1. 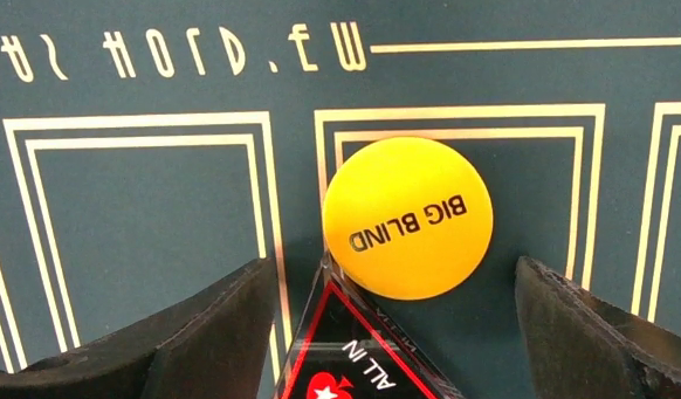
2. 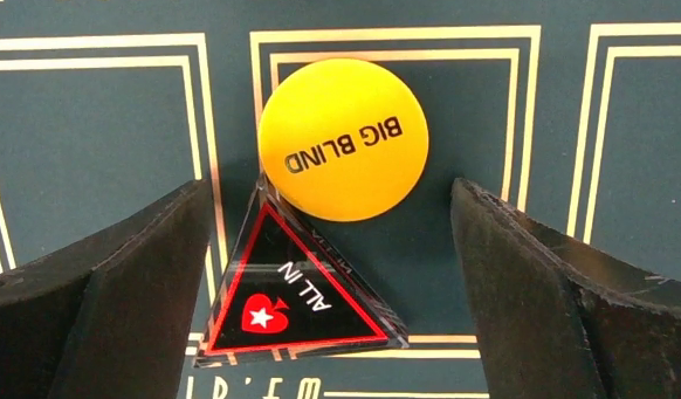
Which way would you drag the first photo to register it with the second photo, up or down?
up
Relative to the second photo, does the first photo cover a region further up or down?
up
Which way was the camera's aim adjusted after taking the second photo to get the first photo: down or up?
up
